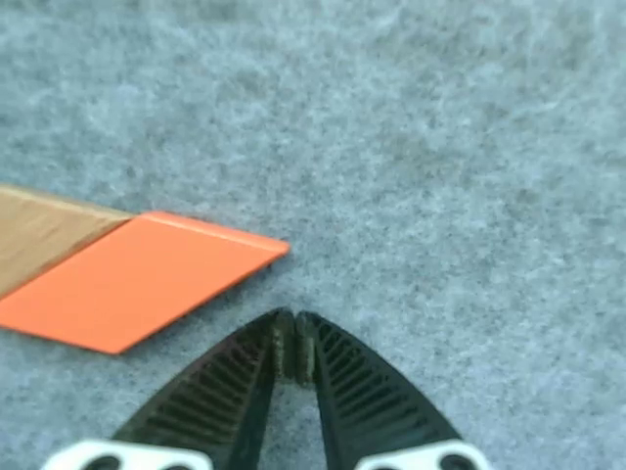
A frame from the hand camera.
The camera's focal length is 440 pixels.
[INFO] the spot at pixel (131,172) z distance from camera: 10.8 cm
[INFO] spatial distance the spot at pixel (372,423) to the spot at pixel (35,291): 8.1 cm
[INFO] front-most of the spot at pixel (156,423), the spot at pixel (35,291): the spot at pixel (156,423)
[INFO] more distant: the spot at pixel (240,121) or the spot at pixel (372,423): the spot at pixel (240,121)
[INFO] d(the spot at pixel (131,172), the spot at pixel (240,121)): 2.9 cm
